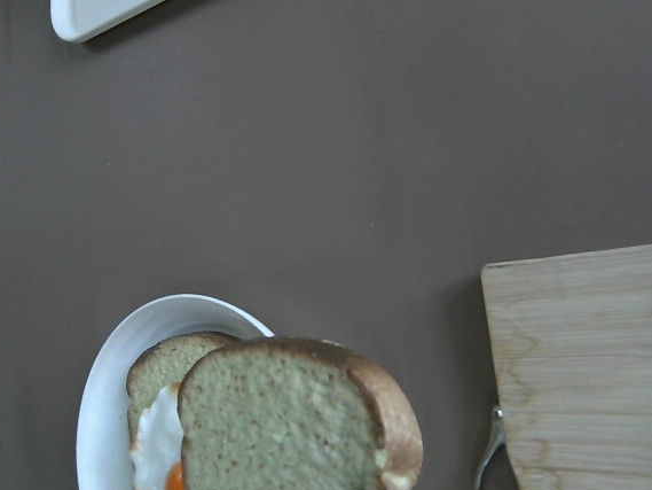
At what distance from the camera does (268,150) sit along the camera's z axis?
33.0cm

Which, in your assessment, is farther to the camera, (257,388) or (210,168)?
(210,168)

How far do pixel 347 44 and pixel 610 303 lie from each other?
0.639 feet

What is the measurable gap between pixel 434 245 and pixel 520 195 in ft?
0.16

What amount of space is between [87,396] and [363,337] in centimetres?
20.5

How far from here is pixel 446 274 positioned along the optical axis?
268mm

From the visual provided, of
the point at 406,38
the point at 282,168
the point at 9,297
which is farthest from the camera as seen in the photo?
the point at 9,297

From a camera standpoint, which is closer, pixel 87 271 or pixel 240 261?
pixel 240 261

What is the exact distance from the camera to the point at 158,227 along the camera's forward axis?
1.244 ft

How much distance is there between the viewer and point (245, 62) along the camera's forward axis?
0.34 meters

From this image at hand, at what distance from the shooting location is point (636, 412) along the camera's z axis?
0.21 m

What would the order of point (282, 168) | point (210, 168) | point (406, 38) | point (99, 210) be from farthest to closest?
point (99, 210)
point (210, 168)
point (282, 168)
point (406, 38)

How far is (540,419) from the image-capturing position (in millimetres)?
234

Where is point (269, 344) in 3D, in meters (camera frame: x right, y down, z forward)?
(-0.020, 0.035, 0.188)

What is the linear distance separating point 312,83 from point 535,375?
202mm

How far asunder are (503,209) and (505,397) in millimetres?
88

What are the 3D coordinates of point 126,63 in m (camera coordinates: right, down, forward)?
(-0.153, -0.139, 0.407)

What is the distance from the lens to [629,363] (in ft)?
0.71

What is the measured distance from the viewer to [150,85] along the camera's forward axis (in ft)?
1.28

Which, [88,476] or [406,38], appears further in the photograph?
[88,476]

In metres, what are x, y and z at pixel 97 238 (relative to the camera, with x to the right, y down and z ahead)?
(-0.178, -0.005, 0.414)

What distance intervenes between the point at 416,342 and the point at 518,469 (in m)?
0.07

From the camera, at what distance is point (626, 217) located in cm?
22.7
